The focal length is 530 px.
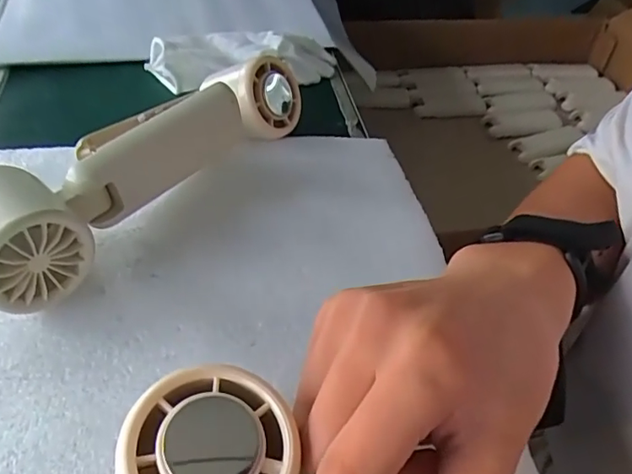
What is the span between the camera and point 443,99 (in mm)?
787

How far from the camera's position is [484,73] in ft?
2.774

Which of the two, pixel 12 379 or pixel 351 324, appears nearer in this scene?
pixel 351 324

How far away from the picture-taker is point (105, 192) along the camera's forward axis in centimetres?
26.5

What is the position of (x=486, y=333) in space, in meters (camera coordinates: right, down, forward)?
(0.057, 0.032, 0.179)

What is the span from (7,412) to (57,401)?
20mm

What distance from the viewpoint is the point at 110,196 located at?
0.888 feet

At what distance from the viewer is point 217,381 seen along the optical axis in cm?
17.4

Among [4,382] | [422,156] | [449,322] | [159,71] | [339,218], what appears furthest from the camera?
[422,156]

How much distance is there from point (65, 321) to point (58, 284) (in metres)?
0.018

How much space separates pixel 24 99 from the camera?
1.419 feet

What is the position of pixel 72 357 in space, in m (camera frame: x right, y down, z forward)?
(-0.111, 0.055, 0.235)

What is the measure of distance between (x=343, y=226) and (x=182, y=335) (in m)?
0.123

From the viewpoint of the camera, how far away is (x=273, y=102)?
14.81 inches

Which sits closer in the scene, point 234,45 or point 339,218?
point 339,218

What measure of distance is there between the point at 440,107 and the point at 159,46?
0.451 m

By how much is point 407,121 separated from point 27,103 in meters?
0.500

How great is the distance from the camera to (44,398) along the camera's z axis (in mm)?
219

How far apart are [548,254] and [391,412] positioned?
125mm

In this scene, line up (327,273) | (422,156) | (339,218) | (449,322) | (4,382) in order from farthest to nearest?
(422,156), (339,218), (327,273), (4,382), (449,322)

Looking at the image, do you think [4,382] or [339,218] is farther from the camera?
[339,218]

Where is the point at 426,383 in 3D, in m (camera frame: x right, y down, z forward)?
(0.031, 0.042, 0.153)

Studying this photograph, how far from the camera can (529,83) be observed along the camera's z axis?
0.820 metres
